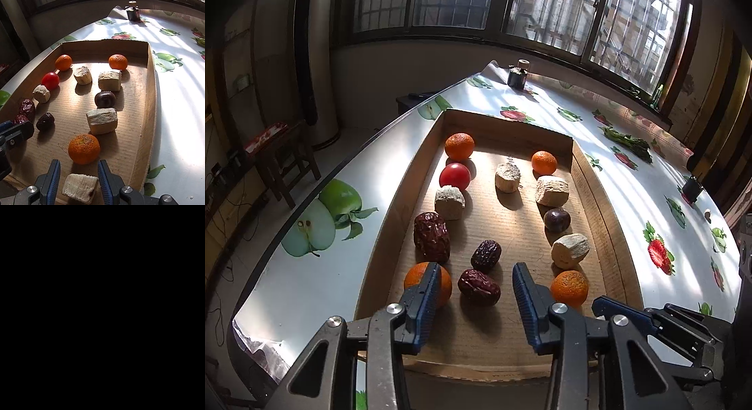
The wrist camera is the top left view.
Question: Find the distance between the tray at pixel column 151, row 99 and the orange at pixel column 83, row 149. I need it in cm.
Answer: 9.8 cm.

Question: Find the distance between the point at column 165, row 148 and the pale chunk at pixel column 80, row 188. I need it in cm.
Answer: 10.3 cm.

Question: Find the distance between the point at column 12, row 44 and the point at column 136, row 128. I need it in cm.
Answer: 196.6 cm.

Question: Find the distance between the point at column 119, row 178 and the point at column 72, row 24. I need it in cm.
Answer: 169.5 cm.

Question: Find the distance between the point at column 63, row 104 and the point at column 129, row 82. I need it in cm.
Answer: 11.0 cm.

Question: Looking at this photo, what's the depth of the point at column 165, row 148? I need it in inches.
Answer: 5.5 in.

